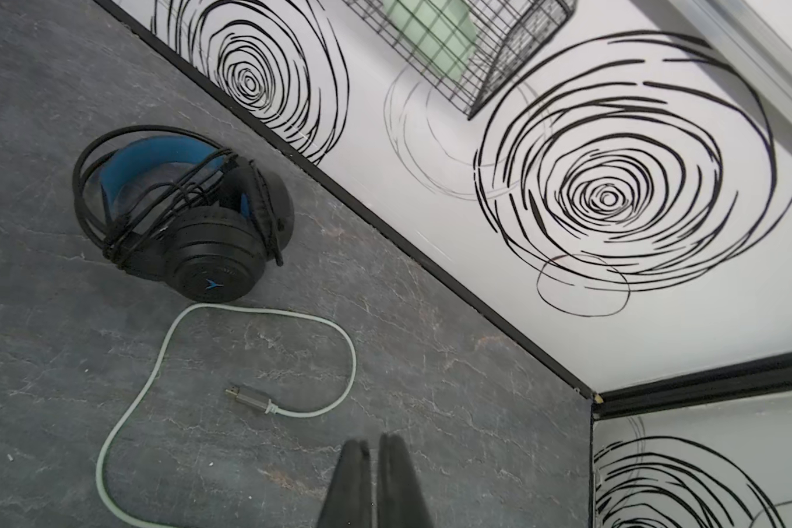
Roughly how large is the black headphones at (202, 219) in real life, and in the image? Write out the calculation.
Actual span ≈ 24.7 cm
Endpoints: (74, 166), (281, 252)
Span in pixels = √((281 − 74)² + (252 − 166)²) = 224 px
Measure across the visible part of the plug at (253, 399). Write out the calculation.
Actual span ≈ 5.0 cm
Endpoints: (227, 388), (274, 408)
Span in pixels = √((274 − 227)² + (408 − 388)²) = 51 px
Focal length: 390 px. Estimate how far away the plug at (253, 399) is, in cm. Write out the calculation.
Depth = focal length × actual span ÷ span in pixels = 390 × 5.0 ÷ 51 = 38.2 cm
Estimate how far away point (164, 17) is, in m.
0.566
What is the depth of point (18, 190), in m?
0.390
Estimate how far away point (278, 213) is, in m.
0.411
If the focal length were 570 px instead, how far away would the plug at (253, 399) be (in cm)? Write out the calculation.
Depth = focal length × actual span ÷ span in pixels = 570 × 5.0 ÷ 51 = 55.9 cm
